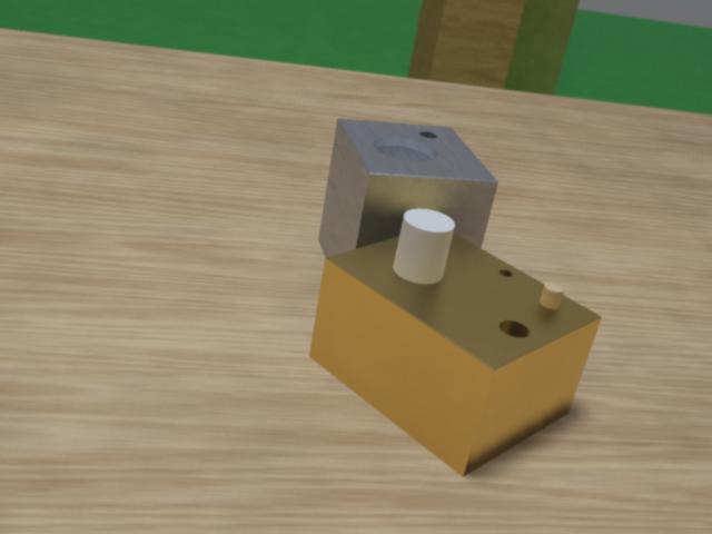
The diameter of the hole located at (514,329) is 1.2 centimetres.
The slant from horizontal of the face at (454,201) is 90 degrees.
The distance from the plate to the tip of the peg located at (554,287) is 0.8 centimetres.
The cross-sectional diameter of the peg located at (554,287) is 0.8 centimetres.
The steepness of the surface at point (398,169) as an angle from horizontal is 1 degree.
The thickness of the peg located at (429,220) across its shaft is 2.1 centimetres.
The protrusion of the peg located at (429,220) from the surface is 2.3 centimetres.
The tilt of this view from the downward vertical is 62 degrees.
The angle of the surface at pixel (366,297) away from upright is 0 degrees.
